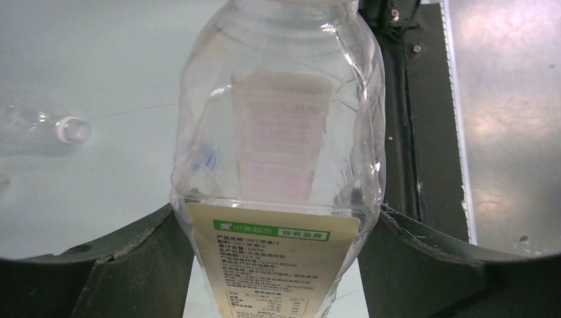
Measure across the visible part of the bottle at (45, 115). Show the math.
Physical span ≈ 6.6 cm
Endpoints: (45, 97), (45, 146)
Apparent span = 146 - 97 = 49 px
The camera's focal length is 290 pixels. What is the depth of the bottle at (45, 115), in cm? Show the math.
Depth = focal length × physical span / apparent span = 290 × 6.6 / 49 = 39.1 cm
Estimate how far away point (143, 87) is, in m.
0.375
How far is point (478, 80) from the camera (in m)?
0.380
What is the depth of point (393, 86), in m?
0.376
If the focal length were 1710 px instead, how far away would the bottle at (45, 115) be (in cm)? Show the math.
Depth = focal length × physical span / apparent span = 1710 × 6.6 / 49 = 230.3 cm
